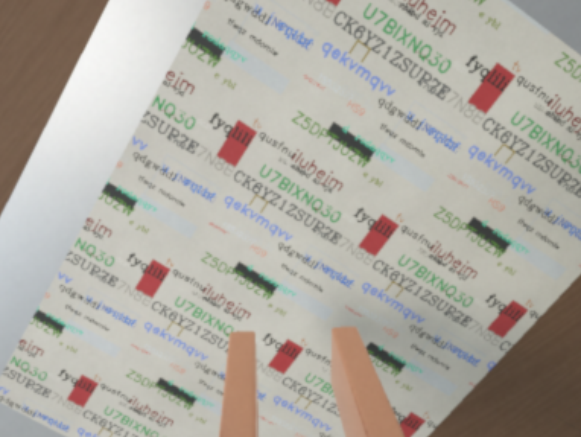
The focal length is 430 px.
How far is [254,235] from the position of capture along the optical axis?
0.200 metres

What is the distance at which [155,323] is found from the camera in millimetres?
212

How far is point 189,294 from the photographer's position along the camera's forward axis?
0.208 m

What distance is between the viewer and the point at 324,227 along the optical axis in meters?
0.200

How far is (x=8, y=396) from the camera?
22.1cm

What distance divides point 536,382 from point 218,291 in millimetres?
170

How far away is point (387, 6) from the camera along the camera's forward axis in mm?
175

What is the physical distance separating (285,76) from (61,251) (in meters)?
0.134

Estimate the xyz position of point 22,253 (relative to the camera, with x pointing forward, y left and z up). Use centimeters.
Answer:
(19.9, 13.1, -1.7)

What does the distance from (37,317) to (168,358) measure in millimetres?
70

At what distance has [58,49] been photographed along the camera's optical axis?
17.5cm

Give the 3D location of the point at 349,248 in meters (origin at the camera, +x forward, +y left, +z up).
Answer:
(0.204, -0.027, -0.014)

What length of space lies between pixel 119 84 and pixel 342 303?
14.5 centimetres

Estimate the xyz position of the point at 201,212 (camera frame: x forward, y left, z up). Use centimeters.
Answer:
(19.6, 4.2, 0.3)

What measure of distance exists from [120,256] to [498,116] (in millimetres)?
183

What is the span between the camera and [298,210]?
19.8cm

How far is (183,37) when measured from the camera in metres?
0.175
